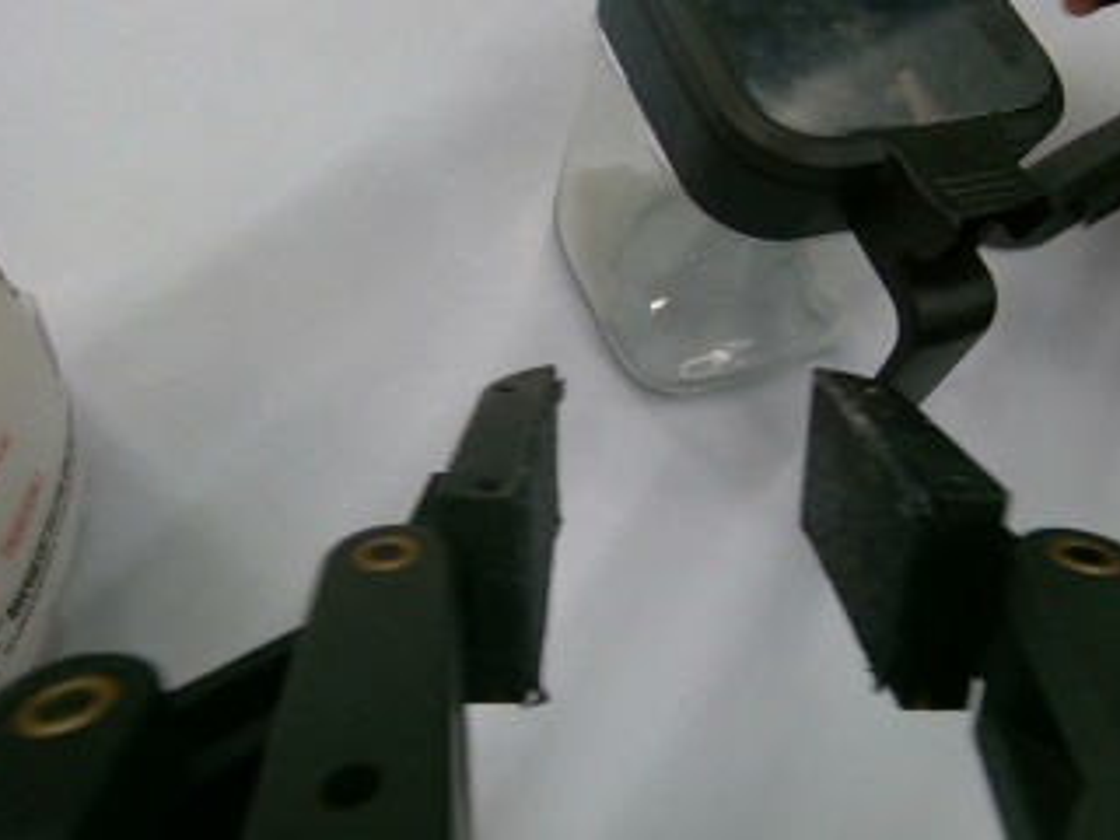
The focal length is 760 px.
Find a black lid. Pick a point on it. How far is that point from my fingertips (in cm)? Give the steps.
Where the fingertips would meet: at (677, 433), depth ≈ 11.2 cm
Black lid: at (792, 92), depth ≈ 13.1 cm
Ahead = object depth - fingertip depth = 13.1 - 11.2 = 1.9 cm
Right of the fingertips ≈ 2.2 cm
Down from the fingertips ≈ -5.9 cm
Straight-line distance = sqrt(ahead^2 + right^2 + down^2) = sqrt(1.9^2 + 2.2^2 + (-5.9)^2) = 6.6 cm
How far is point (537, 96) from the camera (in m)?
0.233
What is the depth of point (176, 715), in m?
0.062
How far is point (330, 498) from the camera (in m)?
0.168
